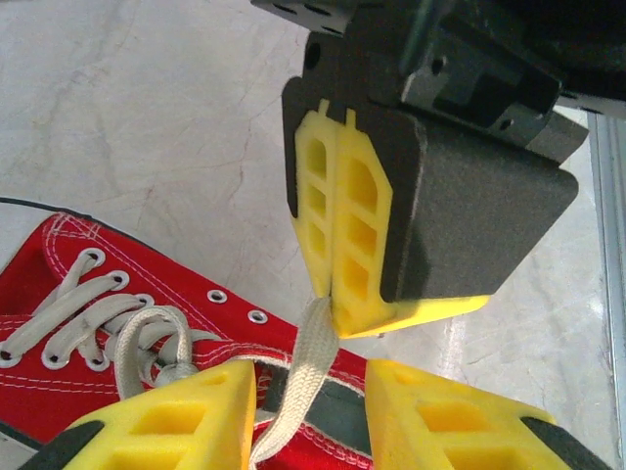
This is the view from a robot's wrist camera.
**Question:** How much does the wrist need to advance for the fingertips to be even with the red shoe in centimetres? Round it. Use a full sentence.
**Answer:** In the gripper's forward direction, the gap from the tips to the red shoe measures 3 cm.

